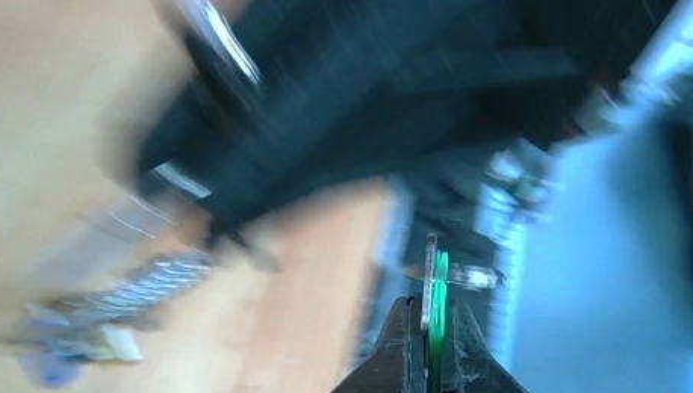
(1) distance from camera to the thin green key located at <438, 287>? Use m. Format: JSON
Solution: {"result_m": 0.126}
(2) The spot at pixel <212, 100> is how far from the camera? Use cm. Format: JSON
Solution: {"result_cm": 10.6}
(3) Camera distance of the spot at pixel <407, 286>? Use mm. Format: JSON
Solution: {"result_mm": 445}
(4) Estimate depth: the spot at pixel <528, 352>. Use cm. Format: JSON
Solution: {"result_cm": 50.0}
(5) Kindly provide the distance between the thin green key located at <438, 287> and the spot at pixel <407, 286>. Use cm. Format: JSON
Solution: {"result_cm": 32.4}
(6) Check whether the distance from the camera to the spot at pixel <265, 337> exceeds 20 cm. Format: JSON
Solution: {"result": true}
